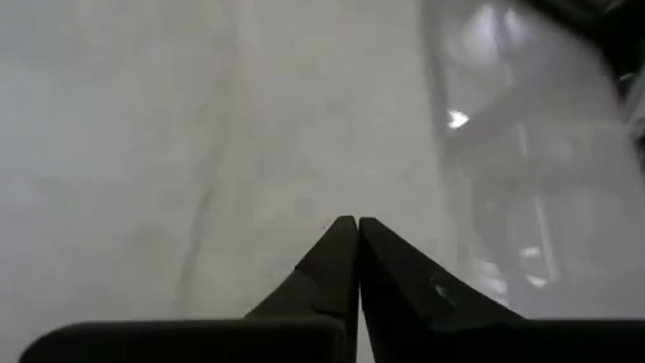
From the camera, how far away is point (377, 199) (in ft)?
0.661

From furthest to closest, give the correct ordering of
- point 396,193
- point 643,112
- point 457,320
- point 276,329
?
1. point 643,112
2. point 396,193
3. point 457,320
4. point 276,329

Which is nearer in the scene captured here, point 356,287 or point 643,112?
point 356,287

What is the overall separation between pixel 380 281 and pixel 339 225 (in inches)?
0.91

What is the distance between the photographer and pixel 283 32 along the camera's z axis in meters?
0.221

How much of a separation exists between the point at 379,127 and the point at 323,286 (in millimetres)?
164

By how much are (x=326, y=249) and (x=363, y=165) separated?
12.5cm

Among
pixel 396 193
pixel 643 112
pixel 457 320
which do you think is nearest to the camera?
pixel 457 320

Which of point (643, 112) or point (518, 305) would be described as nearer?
point (518, 305)

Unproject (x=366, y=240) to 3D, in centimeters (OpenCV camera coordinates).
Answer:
(0.9, 1.3, 9.0)

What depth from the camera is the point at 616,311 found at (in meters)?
0.255

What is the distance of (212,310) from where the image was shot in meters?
0.142

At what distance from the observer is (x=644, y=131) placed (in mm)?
388

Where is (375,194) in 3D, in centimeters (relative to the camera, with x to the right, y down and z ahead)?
(2.6, 0.6, 20.2)

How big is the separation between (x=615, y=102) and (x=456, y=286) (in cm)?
43.5

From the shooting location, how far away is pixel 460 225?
0.219 metres

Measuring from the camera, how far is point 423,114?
9.64 inches

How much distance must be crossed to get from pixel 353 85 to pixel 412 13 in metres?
0.102

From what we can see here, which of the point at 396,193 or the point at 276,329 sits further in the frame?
the point at 396,193

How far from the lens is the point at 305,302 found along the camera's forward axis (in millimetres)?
63

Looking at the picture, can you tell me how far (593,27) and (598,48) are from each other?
26 millimetres

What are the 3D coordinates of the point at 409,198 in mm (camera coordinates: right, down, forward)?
(44, 9, 211)

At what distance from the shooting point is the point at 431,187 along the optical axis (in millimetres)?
222
